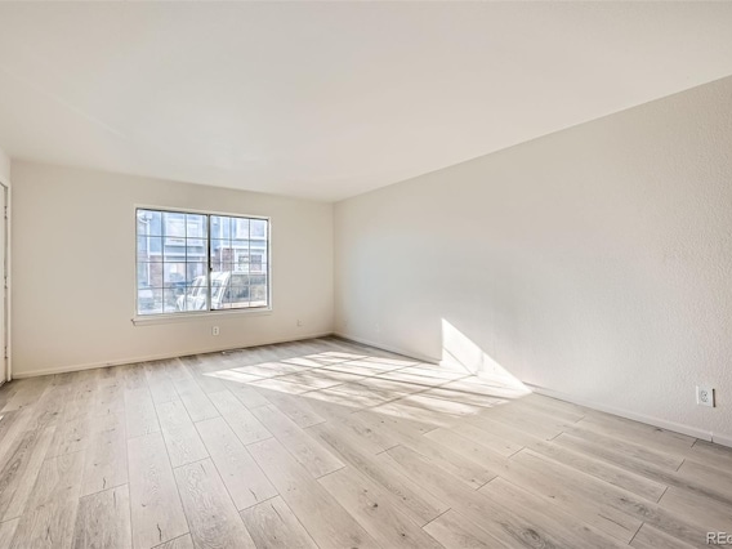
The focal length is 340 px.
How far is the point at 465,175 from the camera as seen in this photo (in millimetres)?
3810

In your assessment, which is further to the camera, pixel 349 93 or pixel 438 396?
pixel 438 396

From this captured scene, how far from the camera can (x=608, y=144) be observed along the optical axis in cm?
266

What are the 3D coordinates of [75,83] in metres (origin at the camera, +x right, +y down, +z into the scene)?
(-1.87, -1.24, 2.25)

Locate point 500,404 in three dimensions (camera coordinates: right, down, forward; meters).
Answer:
(1.20, 1.15, 2.96)

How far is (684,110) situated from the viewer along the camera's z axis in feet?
7.46

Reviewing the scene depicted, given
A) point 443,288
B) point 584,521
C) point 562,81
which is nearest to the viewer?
point 584,521

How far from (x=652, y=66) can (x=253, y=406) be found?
3.77m

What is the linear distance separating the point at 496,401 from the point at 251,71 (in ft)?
10.5

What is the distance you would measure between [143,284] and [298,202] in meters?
2.50

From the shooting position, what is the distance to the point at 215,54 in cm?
195

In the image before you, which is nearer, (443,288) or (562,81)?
(562,81)

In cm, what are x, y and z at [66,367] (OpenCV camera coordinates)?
(-345, 108, 403)

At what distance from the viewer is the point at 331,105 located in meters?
2.51

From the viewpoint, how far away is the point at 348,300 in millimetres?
5752

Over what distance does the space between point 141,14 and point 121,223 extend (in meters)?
3.36

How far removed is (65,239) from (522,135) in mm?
5093

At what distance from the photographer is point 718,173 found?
2.15 metres

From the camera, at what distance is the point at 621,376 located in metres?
2.61

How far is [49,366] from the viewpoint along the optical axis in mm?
3952

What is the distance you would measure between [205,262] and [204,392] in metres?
2.24

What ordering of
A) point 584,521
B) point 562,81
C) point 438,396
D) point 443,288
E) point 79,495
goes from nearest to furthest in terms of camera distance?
point 584,521 → point 79,495 → point 562,81 → point 438,396 → point 443,288

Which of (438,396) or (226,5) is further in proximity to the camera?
(438,396)
